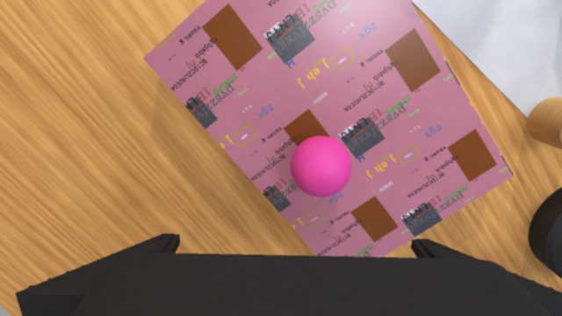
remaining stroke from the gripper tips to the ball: 58 mm.
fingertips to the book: 112 mm.
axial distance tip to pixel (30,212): 121 mm.
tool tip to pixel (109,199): 194 mm.
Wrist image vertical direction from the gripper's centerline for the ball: Up.
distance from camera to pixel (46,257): 280 mm.
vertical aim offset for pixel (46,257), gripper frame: Down by 99 mm.
